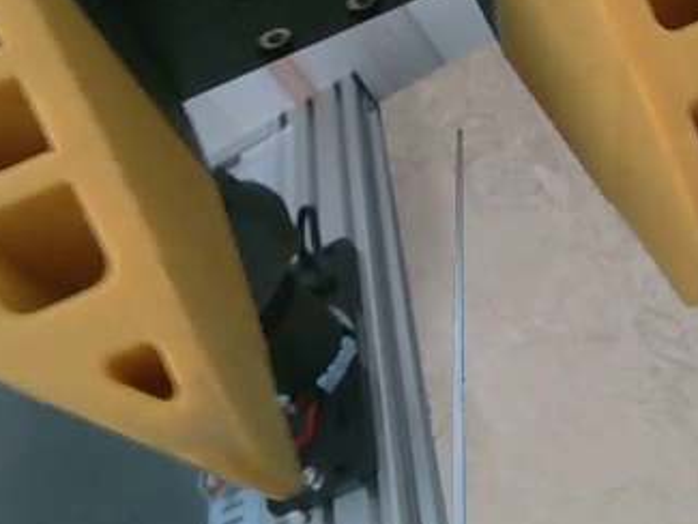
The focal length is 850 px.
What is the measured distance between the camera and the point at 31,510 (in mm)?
644

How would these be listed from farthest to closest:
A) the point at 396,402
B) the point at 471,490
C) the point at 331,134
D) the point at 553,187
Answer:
the point at 331,134, the point at 553,187, the point at 396,402, the point at 471,490

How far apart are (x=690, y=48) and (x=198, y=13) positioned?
0.079 meters

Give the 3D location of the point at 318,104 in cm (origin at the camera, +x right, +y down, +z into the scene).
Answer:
(-2.5, -14.0, 77.0)

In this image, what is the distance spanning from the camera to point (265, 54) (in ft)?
0.477

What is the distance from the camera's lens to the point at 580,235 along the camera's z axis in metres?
0.486

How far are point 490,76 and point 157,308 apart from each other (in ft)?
1.959

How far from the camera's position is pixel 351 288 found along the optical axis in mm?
573

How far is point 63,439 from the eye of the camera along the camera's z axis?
0.677 m

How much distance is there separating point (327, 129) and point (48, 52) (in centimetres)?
65.8

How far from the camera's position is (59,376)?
0.079 m

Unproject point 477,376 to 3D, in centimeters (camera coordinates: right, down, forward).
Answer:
(7.3, 6.4, 46.8)

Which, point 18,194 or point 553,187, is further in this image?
point 553,187

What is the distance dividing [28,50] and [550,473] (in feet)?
1.198

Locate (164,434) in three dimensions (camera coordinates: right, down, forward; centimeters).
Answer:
(-1.6, 1.6, 7.8)

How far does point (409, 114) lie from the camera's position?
675 millimetres

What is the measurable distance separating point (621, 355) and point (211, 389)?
1.229ft

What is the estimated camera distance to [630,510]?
1.197 ft

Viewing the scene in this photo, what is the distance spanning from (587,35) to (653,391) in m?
0.343

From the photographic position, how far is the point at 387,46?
75.0cm

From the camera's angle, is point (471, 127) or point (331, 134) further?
point (331, 134)

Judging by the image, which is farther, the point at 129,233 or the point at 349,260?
the point at 349,260

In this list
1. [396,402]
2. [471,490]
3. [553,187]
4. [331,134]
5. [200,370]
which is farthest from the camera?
[331,134]
